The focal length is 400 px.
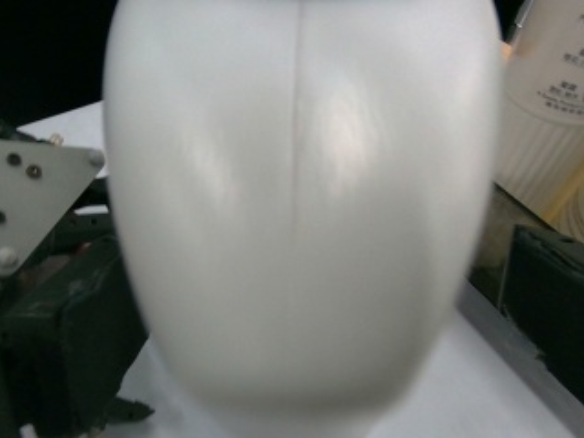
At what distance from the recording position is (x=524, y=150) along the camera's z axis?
0.582ft

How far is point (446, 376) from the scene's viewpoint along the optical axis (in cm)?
21.4

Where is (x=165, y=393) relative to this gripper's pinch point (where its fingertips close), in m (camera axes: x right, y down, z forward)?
(-0.077, 0.087, 0.099)

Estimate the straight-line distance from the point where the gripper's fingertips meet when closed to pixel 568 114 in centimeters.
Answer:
12.1

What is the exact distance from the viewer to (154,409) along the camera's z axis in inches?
7.59

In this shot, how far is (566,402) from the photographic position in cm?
20.4

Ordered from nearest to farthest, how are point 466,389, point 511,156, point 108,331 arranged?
point 108,331, point 511,156, point 466,389

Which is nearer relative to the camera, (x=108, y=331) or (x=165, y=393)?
(x=108, y=331)

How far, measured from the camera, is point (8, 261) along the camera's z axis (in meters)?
0.124

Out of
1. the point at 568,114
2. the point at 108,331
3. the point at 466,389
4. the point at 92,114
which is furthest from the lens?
the point at 92,114

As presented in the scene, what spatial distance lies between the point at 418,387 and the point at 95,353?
0.187 meters

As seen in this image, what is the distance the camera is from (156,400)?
0.684 feet

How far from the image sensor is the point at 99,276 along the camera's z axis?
0.070 m

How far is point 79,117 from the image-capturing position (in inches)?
14.14

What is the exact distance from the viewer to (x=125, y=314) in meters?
0.077

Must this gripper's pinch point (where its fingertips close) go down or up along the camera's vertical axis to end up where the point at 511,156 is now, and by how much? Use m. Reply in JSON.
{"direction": "up", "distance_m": 0.036}

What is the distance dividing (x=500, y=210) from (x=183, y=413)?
0.630 feet

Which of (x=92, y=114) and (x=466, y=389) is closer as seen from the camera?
(x=466, y=389)

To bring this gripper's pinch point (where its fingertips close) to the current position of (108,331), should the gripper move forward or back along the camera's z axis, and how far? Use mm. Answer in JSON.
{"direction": "back", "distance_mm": 41}

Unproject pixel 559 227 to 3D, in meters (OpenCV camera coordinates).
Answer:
(0.125, 0.004, 0.184)

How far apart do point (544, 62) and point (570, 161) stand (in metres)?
0.047

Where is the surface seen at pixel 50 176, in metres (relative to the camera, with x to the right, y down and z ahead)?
(-0.088, -0.016, 0.145)

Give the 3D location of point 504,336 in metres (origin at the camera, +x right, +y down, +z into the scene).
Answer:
(0.122, 0.068, 0.227)

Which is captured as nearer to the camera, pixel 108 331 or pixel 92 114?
pixel 108 331

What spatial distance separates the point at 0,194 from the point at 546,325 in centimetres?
15.8

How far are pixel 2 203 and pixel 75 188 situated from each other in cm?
2.5
